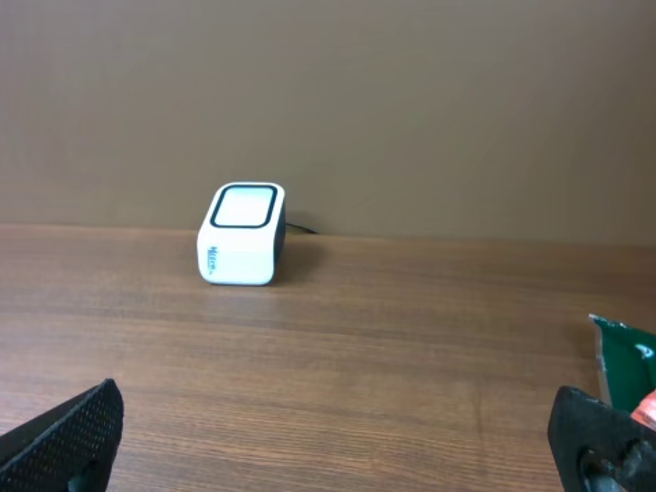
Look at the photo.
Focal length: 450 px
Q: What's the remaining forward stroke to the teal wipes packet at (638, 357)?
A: Approximately 231 mm
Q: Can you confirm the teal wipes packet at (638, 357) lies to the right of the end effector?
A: Yep
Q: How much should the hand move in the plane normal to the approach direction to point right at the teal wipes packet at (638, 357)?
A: 256 mm right, then 172 mm down
